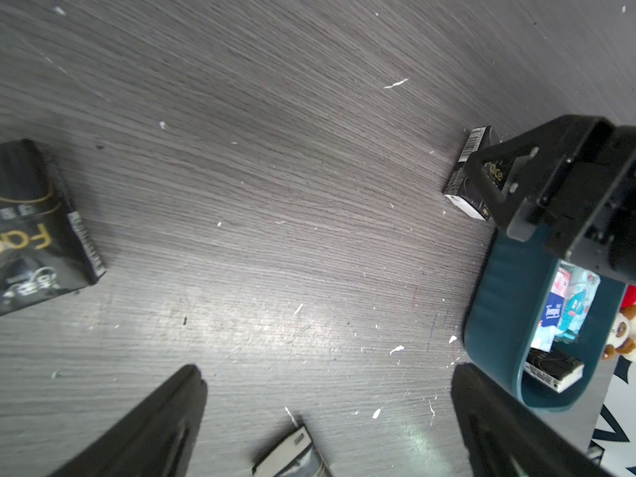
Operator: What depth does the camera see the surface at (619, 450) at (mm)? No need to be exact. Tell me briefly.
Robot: The camera is 545mm from the surface at (619, 450).
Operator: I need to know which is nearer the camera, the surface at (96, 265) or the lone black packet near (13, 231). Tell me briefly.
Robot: The nearer one is the lone black packet near (13, 231).
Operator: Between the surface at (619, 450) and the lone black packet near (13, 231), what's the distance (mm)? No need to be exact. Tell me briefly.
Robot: It comes to 949mm.
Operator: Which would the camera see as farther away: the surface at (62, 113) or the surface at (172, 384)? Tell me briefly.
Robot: Looks like the surface at (62, 113).
